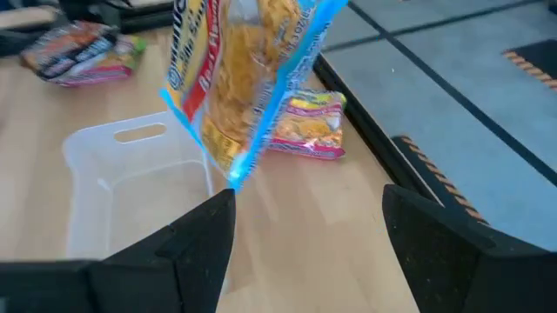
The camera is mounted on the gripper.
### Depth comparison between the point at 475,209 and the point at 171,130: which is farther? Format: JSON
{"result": "point at 475,209"}

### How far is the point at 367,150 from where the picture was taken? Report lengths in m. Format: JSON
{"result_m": 0.377}

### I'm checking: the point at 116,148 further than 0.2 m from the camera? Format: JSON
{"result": true}

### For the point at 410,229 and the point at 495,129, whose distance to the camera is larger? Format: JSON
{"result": "point at 495,129"}

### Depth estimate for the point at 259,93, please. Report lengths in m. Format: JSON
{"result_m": 0.146}

